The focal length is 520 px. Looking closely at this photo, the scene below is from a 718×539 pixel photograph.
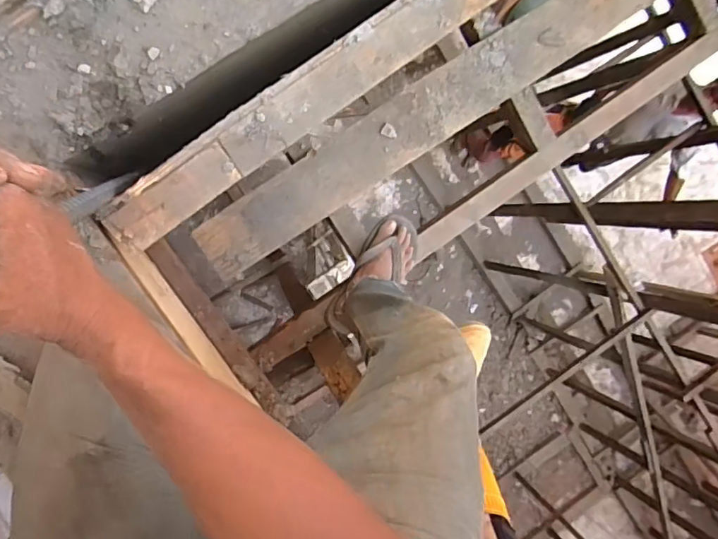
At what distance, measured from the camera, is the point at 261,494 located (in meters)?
0.285

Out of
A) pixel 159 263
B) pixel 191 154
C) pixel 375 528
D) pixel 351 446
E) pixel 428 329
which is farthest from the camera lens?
pixel 159 263

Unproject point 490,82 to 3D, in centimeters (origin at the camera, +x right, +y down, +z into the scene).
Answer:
(26.4, -38.2, 106.9)

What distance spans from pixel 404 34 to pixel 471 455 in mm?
500

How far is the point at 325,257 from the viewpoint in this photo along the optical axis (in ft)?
8.231

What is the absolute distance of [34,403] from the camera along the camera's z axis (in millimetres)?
482

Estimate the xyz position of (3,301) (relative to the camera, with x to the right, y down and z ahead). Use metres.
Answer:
(-0.174, 0.015, 0.242)

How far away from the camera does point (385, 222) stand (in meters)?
1.070

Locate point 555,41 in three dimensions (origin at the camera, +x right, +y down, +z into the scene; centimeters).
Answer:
(40.3, -47.5, 109.6)

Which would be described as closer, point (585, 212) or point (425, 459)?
point (425, 459)

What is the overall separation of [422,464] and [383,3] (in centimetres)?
53.6

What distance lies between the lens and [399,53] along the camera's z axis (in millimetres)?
645

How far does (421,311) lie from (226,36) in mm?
457

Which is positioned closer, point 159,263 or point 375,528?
point 375,528

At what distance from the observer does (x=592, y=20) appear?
1113 millimetres

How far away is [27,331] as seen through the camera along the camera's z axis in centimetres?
25.6

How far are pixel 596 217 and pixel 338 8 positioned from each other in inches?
89.84

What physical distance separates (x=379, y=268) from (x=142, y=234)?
0.524 m

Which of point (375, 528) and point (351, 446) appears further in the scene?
point (351, 446)

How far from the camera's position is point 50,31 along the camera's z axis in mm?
563

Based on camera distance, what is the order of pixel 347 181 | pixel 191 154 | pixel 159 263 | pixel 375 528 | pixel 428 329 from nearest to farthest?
pixel 375 528, pixel 191 154, pixel 428 329, pixel 159 263, pixel 347 181

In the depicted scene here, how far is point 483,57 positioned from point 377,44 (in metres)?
0.509

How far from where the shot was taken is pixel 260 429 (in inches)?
11.74
